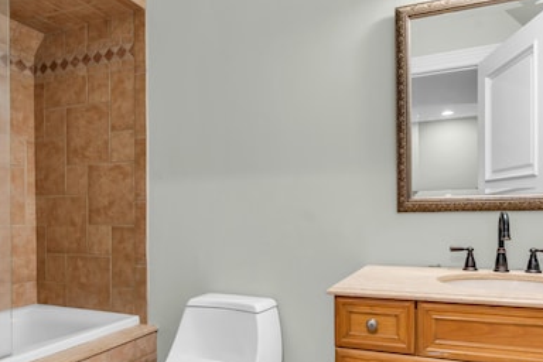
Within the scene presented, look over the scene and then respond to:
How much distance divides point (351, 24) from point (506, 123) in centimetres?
76

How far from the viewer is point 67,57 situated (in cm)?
260

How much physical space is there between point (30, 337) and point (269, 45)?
2115mm

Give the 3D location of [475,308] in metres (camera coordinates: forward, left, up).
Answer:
(1.09, -0.56, -0.35)

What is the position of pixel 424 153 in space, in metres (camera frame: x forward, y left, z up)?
(1.68, -0.62, 0.11)

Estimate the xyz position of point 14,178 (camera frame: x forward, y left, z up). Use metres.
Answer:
(2.57, 1.50, 0.00)

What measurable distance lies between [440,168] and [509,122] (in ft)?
0.97

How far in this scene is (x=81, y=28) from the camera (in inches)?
101

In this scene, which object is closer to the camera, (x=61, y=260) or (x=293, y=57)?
(x=293, y=57)

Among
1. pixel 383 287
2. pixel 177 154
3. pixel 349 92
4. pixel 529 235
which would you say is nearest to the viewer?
pixel 383 287

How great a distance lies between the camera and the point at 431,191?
1656mm

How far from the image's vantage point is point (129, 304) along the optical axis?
2.29 metres

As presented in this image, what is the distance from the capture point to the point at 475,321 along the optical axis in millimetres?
1087

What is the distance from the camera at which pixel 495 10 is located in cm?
160

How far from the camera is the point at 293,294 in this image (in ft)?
6.18

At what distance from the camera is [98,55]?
2.48 m

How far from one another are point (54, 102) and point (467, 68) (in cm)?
227

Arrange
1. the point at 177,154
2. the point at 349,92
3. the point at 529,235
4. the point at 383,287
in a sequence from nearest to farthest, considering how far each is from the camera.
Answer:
the point at 383,287, the point at 529,235, the point at 349,92, the point at 177,154

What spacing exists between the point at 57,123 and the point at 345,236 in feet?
6.13

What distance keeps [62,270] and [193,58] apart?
1.45 meters

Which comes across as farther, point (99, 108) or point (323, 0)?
point (99, 108)

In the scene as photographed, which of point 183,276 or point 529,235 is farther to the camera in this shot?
point 183,276

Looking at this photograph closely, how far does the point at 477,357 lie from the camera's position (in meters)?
1.07
